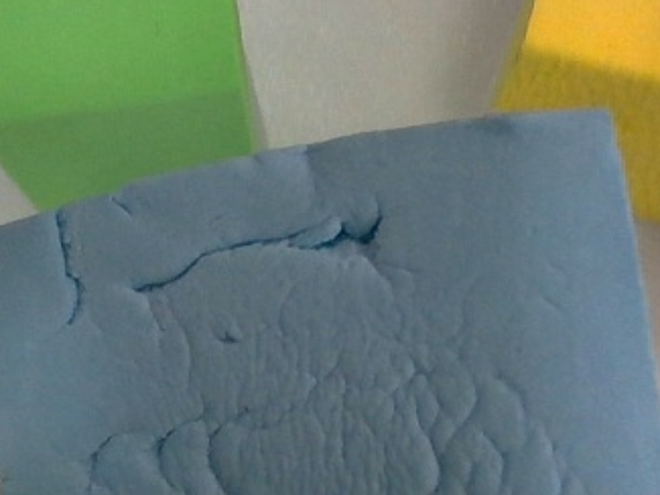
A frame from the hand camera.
### How far does pixel column 171, row 461 lie from the point of view of this shot? Tell me briefly.
Pixel column 171, row 461 is at a depth of 68 millimetres.

### Let me check the distance from pixel column 198, row 343 to pixel column 608, row 116. Answer in a sentence.
The direct distance between pixel column 198, row 343 and pixel column 608, row 116 works out to 42 millimetres.

### Check whether the distance from the camera to pixel column 498, row 447 exceeds 40 millimetres.
Yes.

### Please compute the straight-line distance between pixel column 498, row 447 and pixel column 228, row 481. Answer in a sentence.
Measured point to point, pixel column 498, row 447 and pixel column 228, row 481 are 23 millimetres apart.

